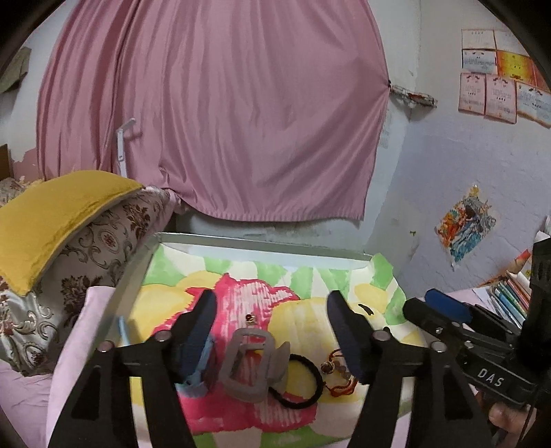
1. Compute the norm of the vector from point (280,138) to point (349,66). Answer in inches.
24.7 inches or so.
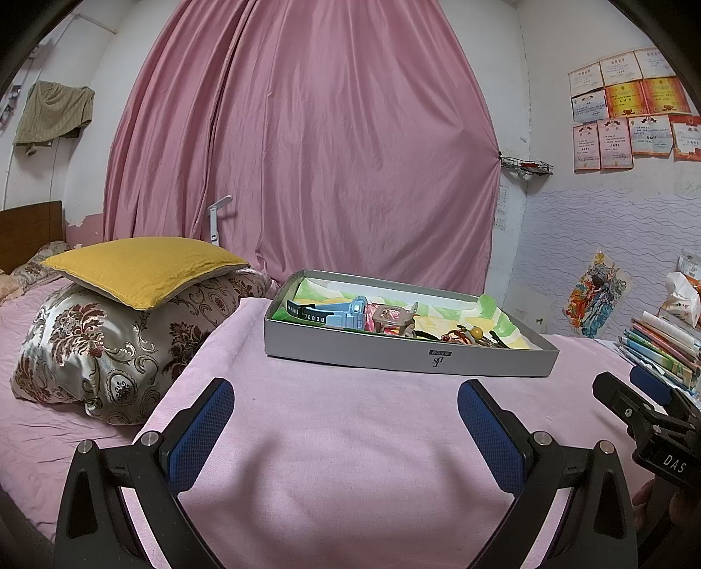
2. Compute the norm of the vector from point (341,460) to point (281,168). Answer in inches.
56.1 inches or so.
